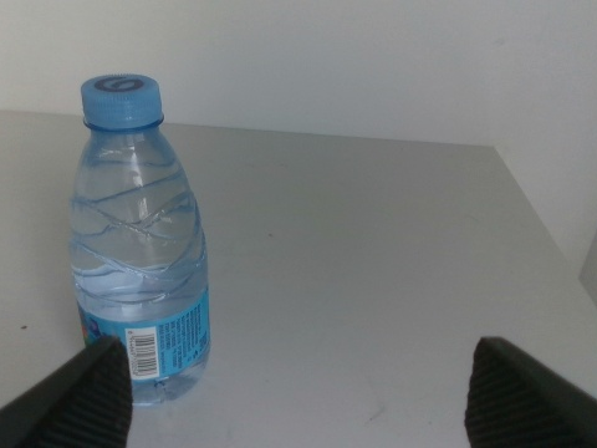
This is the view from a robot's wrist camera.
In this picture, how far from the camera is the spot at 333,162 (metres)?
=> 0.596 m
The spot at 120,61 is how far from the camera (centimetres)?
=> 60.0 cm
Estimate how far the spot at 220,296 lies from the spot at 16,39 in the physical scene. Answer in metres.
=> 0.407 m
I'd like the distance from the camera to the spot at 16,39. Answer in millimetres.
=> 587 mm
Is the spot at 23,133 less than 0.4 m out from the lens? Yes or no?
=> no
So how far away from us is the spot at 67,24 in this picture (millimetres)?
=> 578 mm
